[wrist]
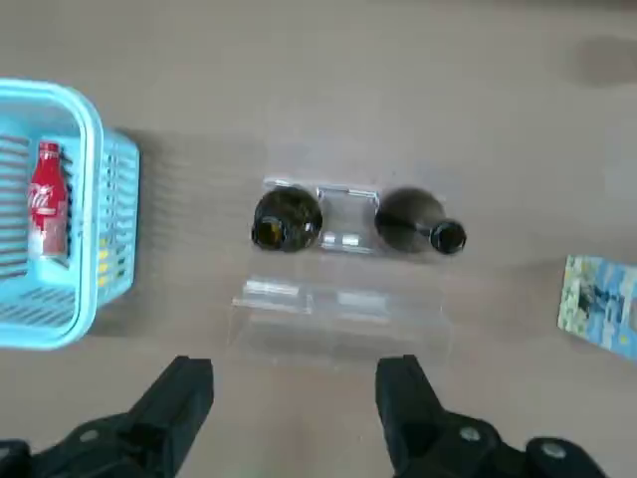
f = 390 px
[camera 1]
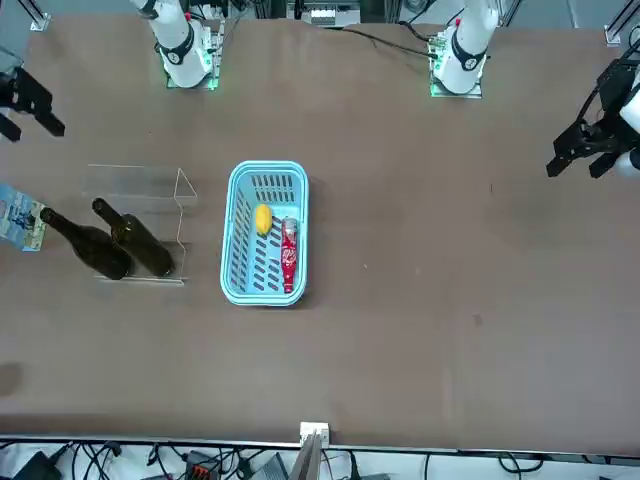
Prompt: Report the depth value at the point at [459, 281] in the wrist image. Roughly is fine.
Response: about 63 centimeters

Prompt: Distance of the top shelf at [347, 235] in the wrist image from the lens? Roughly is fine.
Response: about 63 centimeters

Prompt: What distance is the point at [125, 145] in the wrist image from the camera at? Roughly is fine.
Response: about 57 centimeters

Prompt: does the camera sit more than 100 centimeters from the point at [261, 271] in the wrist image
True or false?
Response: false

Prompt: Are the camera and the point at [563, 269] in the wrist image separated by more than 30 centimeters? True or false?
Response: true

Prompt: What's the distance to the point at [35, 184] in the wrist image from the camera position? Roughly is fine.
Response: about 59 centimeters

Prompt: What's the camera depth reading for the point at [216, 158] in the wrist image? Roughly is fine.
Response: about 62 centimeters

